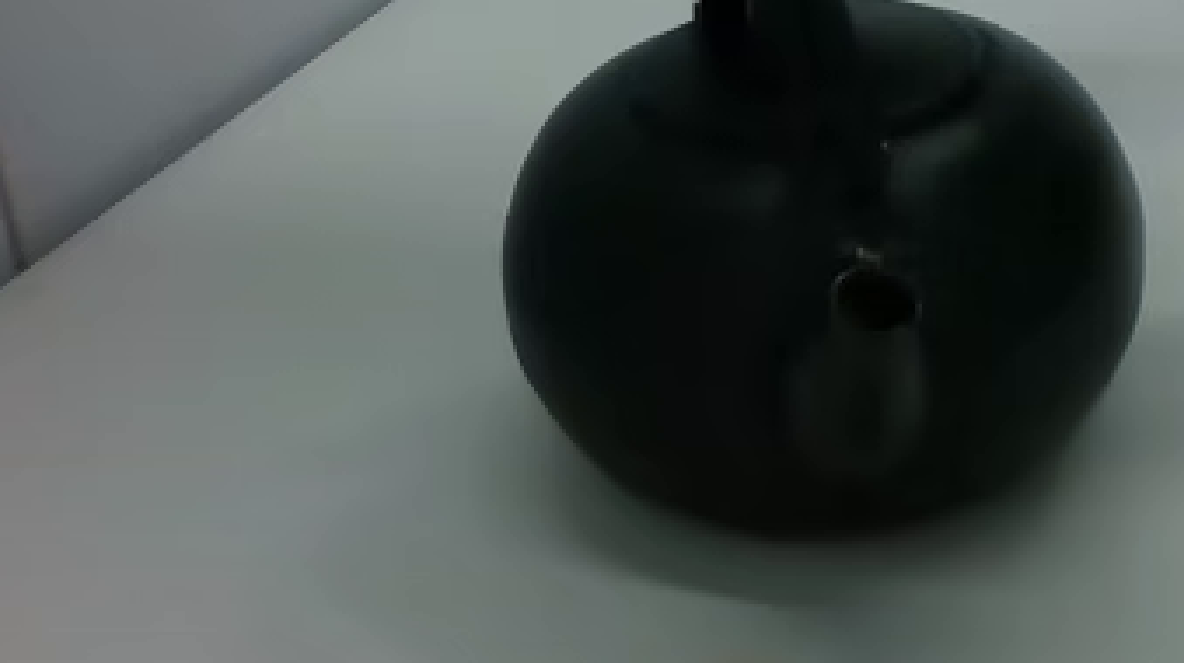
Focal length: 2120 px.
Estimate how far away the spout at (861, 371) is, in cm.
37.8
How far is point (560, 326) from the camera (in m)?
0.42
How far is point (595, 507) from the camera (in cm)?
45.7
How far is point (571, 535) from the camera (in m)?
0.45
